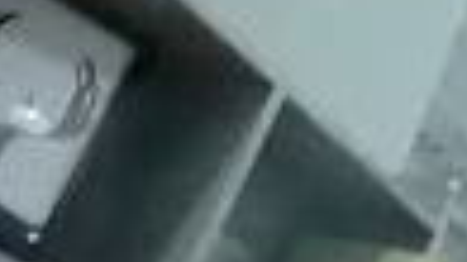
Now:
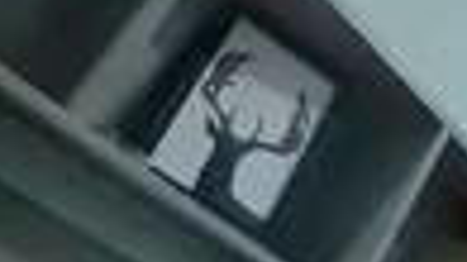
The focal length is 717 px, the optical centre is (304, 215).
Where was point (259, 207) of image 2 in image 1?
[31, 211]
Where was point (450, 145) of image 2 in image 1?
[290, 115]
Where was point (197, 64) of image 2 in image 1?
out of view
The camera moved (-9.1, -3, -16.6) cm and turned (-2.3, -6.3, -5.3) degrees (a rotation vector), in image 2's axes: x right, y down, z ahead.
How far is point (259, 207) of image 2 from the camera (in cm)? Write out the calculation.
Match in image 1: (31, 211)
Lens distortion: too large to triangulate
Depth by eye ≈ 66.6 cm
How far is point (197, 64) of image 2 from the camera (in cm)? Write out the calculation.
Match in image 1: out of view, so can't triangulate
Depth by eye ≈ 65.5 cm
